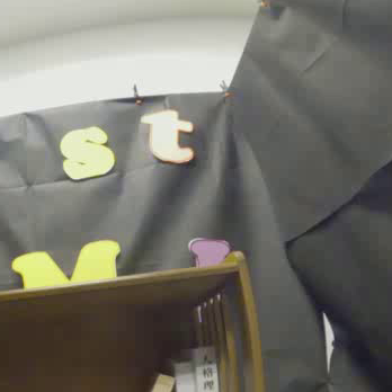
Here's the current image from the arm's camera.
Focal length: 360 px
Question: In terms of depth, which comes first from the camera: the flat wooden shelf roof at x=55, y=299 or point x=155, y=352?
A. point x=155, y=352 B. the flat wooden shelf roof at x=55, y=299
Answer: B

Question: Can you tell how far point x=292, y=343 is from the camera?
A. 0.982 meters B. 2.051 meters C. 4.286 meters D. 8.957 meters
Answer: A

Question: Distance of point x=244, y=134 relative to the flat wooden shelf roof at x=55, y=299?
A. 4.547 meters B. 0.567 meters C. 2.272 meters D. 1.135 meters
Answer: D

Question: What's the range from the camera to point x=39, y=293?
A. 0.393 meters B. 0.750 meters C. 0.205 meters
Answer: A

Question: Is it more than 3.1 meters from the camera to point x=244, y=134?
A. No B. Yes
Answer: A

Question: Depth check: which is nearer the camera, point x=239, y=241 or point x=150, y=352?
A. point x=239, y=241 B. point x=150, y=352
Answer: B

